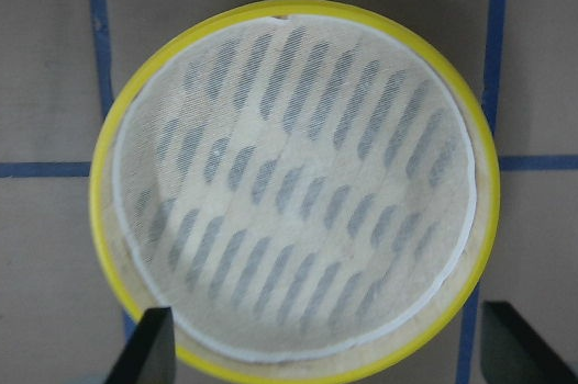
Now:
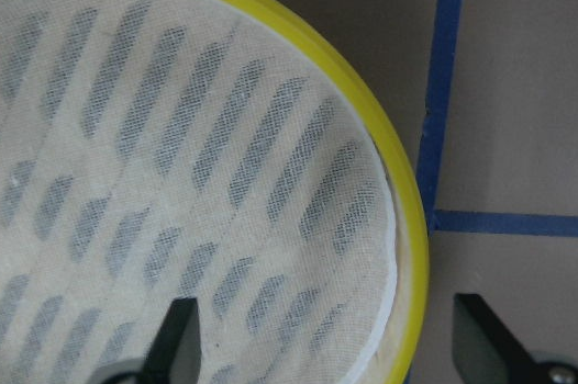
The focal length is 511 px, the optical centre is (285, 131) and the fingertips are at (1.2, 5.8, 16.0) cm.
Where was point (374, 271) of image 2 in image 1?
[458, 196]
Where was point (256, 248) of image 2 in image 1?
[377, 187]
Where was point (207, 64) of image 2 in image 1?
[343, 65]
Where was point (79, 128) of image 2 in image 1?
[259, 114]
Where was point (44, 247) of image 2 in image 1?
[235, 196]
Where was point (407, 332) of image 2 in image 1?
[487, 233]
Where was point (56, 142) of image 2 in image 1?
[244, 123]
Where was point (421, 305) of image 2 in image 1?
[494, 215]
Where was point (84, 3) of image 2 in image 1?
[263, 32]
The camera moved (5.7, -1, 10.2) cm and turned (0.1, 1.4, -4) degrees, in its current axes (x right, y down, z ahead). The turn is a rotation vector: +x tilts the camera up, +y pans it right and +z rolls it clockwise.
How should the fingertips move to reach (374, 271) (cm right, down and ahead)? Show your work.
Match in image 1: (458, 196)
Lens distortion: small
Without the rotation = (458, 196) rotated by (-0.1, -1.4, 4) degrees = (439, 208)
Disparity in x = 439 - 374 = 65 px
Pixels from centre = 439 - 285 = 154 px
Depth = (focal length × move right - pixels from centre × move ahead) / disparity = (511 × 5.7 - 154 × 10.2) / 65 = (2912.7 - 1570.8) / 65 = 1341.9 / 65 = 20.6 cm
Right of the camera = (x - centre x) × depth / focal length = (374 - 285) × 20.6 / 511 = 3.6 cm
Down from the camera = (y - centre y) × depth / focal length = (271 - 131) × 20.6 / 511 = 5.6 cm
From the fingertips = (right, down, depth) - fingertips = (3.6, 5.6, 20.6) - (1.2, 5.8, 16.0) = (2.4, -0.2, 4.6) cm
Is that point where the fingertips would close? no
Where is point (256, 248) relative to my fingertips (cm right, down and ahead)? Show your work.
Match in image 1: (377, 187)
Lens distortion: small
Without the rotation = (377, 187) rotated by (-0.1, -1.4, 4) degrees = (360, 194)
Disparity in x = 360 - 256 = 104 px
Pixels from centre = 360 - 285 = 75 px
Depth = (focal length × move right - pixels from centre × move ahead) / disparity = (511 × 5.7 - 75 × 10.2) / 104 = (2912.7 - 765) / 104 = 2147.7 / 104 = 20.7 cm
Right of the camera = (x - centre x) × depth / focal length = (256 - 285) × 20.7 / 511 = -1.2 cm
Down from the camera = (y - centre y) × depth / focal length = (248 - 131) × 20.7 / 511 = 4.7 cm
From the fingertips = (right, down, depth) - fingertips = (-1.2, 4.7, 20.7) - (1.2, 5.8, 16.0) = (-2.4, -1.1, 4.7) cm
Is that point where the fingertips would close? no
